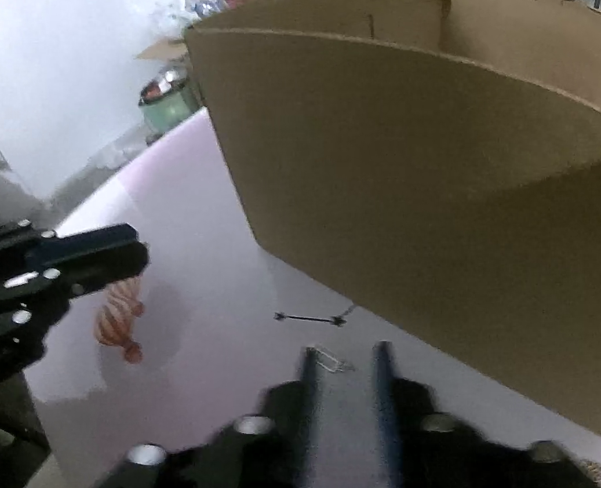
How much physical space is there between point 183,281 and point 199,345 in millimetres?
41

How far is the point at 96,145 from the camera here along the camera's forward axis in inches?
52.18

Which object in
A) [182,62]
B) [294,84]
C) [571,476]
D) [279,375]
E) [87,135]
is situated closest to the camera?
[571,476]

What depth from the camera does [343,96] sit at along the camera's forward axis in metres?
0.074

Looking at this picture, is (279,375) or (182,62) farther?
(182,62)

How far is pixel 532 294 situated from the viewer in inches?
2.84

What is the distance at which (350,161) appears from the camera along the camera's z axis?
0.088m

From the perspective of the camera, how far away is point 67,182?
1318 millimetres

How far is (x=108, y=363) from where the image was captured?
6.16 inches

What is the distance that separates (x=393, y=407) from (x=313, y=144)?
73 millimetres

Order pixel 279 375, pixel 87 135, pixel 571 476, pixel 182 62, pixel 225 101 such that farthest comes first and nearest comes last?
pixel 87 135 → pixel 182 62 → pixel 279 375 → pixel 225 101 → pixel 571 476

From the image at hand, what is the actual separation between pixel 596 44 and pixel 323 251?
23.3cm

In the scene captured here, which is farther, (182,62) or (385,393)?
(182,62)

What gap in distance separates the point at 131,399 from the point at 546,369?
0.169 m

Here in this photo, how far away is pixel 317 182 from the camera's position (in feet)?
0.346

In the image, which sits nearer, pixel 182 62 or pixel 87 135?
pixel 182 62

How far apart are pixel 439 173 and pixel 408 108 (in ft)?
0.051

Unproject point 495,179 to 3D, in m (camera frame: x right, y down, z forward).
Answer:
(0.037, -0.013, 0.060)

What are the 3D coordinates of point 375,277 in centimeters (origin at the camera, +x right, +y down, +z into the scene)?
(2.6, 1.2, 12.2)

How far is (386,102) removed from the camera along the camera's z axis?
0.220ft

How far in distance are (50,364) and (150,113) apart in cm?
111.6

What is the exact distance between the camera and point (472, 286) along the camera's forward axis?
0.087 m

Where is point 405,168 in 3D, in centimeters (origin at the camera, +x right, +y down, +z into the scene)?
(2.3, -1.7, 7.6)
